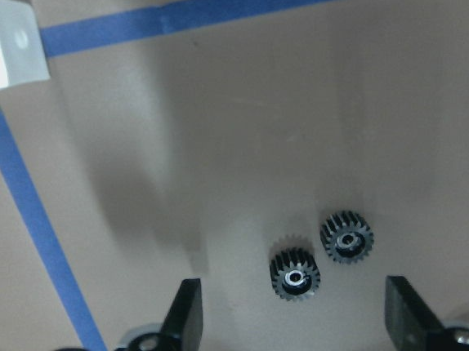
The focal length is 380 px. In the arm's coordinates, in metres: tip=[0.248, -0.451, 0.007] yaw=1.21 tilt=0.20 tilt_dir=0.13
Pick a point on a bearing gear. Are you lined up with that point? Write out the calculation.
Bearing gear: at (346, 236)
Going straight down, the gripper lands at: (288, 279)
Offset right in the image ≈ 0.026 m
Offset up in the image ≈ 0.018 m
Image right, in the arm's axes = (cos(yaw), sin(yaw)) = (cos(1.21), sin(1.21)) = (0.353, 0.936)
Image up, in the arm's axes = (-sin(yaw), cos(yaw)) = (-0.936, 0.353)
Move = offset right × image right + offset up × image up = 0.026 × (0.353, 0.936) + 0.018 × (-0.936, 0.353) = (-0.008, 0.031) m
Target = tip + move = (0.248, -0.451) + (-0.008, 0.031) = (0.240, -0.420) m
Length of the move = √((-0.008)² + 0.031²) = 0.032 m
Lined up (within 0.02 m)? 0.032 ≥ 0.02, so no
